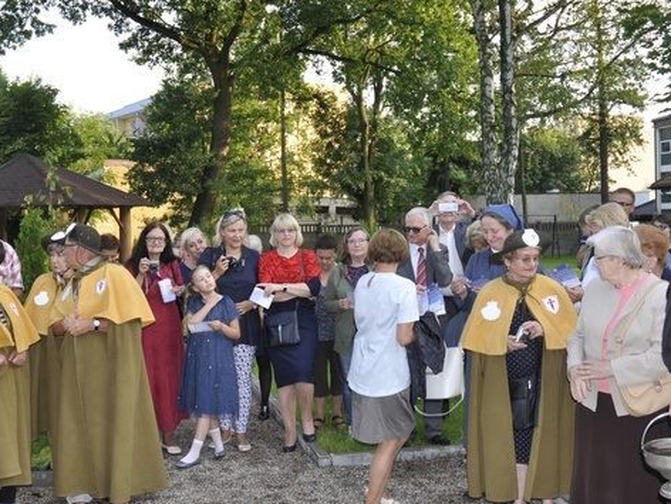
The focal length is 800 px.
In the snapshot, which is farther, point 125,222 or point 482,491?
point 125,222

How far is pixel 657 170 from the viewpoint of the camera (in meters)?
50.8

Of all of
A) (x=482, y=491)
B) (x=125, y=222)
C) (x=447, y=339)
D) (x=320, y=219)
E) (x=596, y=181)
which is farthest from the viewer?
(x=596, y=181)

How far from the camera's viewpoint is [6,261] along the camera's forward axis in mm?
6800

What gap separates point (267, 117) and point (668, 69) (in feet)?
83.0

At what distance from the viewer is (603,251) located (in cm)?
443

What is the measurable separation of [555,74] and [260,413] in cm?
2147

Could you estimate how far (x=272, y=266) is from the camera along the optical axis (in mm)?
7325

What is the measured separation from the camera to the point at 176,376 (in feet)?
24.9

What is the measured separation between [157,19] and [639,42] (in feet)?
55.2

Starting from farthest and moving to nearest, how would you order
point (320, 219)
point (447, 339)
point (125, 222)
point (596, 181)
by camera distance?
1. point (596, 181)
2. point (320, 219)
3. point (125, 222)
4. point (447, 339)

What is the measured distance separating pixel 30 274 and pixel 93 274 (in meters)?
2.18

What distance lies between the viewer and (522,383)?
5.35m

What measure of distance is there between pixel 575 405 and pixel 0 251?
4252 mm

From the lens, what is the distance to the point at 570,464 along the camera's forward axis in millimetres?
5406

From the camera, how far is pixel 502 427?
5.40 metres

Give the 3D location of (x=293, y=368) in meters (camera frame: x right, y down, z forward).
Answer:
(-0.38, 1.05, 7.22)

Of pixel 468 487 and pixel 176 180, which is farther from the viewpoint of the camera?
pixel 176 180

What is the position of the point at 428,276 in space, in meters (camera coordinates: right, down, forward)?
(0.83, 0.22, 7.21)

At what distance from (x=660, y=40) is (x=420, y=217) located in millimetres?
3959

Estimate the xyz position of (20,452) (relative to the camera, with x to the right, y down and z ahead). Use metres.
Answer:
(-2.25, 1.43, 5.62)

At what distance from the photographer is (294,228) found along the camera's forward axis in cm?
744
